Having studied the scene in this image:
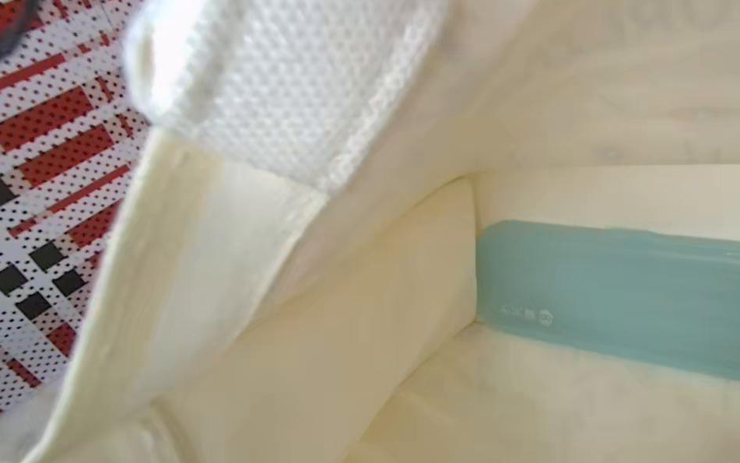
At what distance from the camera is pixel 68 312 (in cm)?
55.5

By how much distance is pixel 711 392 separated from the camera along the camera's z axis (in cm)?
26.7

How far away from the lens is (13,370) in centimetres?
54.8

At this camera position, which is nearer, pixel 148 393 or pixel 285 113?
pixel 285 113

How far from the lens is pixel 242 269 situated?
0.366 ft

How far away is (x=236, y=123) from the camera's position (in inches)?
3.30

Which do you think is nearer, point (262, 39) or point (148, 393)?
point (262, 39)

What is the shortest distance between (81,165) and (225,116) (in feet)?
1.562

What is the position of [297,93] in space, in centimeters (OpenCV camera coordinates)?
(-1.0, -2.0, 8.3)

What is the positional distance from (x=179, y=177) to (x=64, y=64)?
1.436 ft

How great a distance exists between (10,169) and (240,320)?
0.431 metres

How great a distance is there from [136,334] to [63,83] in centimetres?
42.8

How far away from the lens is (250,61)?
0.078 m

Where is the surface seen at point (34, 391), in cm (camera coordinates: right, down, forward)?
(-31.7, 14.4, 56.6)

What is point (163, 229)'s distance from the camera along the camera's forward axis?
9.6 cm

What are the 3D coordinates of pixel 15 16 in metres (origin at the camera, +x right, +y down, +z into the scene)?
(-0.251, -0.145, 0.425)

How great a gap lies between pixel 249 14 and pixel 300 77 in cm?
1.1

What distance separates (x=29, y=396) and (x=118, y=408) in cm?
53.7

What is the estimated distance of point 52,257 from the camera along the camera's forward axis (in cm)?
52.2

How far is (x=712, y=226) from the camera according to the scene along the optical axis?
0.846 feet
